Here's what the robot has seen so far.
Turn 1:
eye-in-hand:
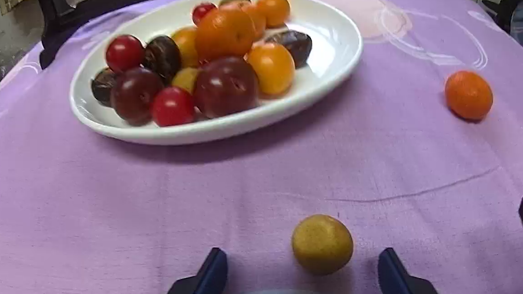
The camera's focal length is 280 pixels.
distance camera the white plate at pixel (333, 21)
Approximately 238mm.
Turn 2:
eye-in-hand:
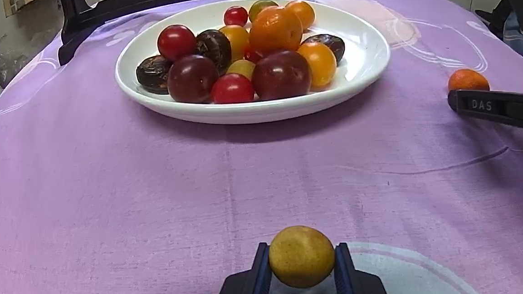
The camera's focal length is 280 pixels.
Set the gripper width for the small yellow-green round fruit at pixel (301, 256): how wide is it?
The small yellow-green round fruit at pixel (301, 256): about 26mm.
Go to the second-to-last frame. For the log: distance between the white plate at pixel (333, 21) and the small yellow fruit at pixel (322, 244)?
About 221mm apart.
